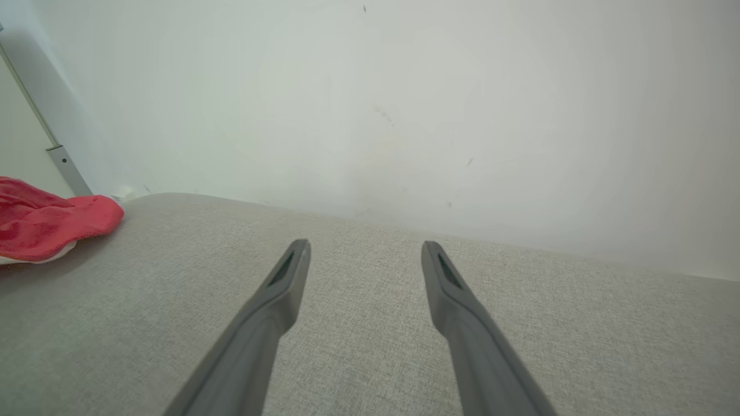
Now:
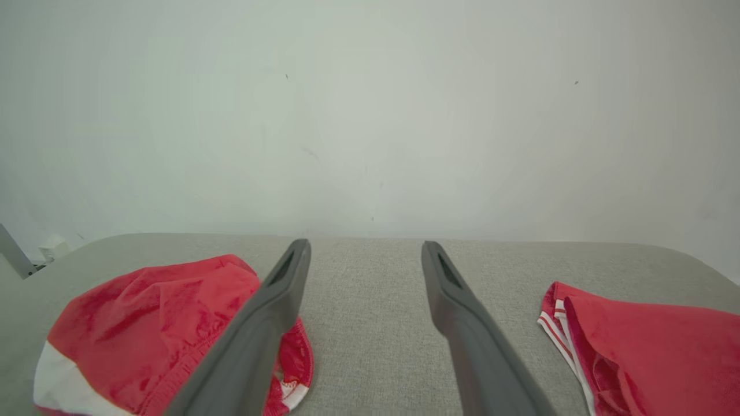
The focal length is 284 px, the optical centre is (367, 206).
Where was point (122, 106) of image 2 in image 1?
[180, 50]
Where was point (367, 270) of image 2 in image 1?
hidden
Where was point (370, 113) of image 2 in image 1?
[470, 62]
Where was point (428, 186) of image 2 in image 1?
[536, 171]
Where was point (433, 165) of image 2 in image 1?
[551, 143]
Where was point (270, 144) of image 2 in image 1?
[334, 101]
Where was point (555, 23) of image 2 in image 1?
out of view
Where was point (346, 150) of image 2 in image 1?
[428, 113]
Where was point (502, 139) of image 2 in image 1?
[670, 112]
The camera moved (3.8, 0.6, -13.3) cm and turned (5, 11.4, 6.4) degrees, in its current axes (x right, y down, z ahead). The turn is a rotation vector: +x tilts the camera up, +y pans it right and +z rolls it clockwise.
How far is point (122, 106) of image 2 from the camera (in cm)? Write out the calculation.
Match in image 1: (180, 50)
Lens distortion: too large to triangulate
Depth ≈ 67.6 cm
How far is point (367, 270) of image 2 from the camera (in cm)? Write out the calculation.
Match in image 1: hidden, so can't triangulate
Depth ≈ 36.7 cm
